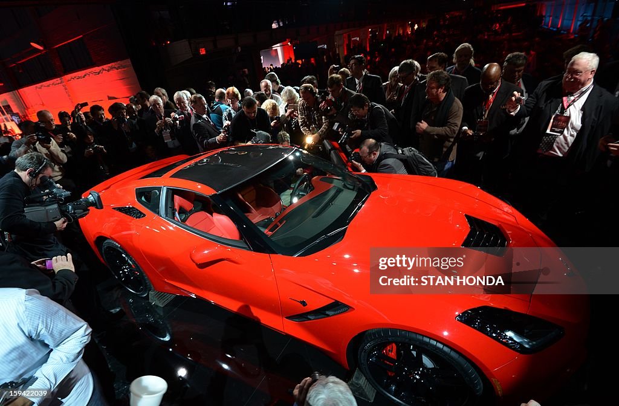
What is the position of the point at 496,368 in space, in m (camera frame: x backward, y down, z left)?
(-1.44, 0.87, -0.98)

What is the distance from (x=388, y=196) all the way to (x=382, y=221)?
15.5 inches

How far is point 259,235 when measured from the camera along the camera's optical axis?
207 cm

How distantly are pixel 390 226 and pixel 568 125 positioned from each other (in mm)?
2326

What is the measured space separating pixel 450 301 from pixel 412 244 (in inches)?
17.9

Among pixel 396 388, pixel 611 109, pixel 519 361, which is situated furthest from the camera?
pixel 611 109

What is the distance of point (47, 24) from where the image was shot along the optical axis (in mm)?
11594

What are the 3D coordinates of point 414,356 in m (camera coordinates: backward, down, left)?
(-1.76, 0.98, -0.68)

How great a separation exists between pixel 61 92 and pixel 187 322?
15.2 metres

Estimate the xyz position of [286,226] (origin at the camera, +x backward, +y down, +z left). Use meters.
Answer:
(-2.26, 0.19, 0.19)

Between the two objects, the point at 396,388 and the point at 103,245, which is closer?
the point at 396,388

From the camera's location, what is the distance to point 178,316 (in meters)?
2.83

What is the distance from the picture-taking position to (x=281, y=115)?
231 inches

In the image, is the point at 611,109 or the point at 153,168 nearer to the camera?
the point at 611,109

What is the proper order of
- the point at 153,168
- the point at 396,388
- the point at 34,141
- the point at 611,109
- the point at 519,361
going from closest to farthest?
the point at 519,361
the point at 396,388
the point at 611,109
the point at 153,168
the point at 34,141

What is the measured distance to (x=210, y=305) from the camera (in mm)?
2900

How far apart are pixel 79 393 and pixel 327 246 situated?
1555 mm

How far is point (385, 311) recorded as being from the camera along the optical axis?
161cm

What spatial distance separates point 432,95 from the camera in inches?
133

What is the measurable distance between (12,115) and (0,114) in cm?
57

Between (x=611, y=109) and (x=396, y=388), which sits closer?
(x=396, y=388)

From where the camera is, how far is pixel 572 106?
273 centimetres

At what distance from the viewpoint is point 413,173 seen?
3.22m
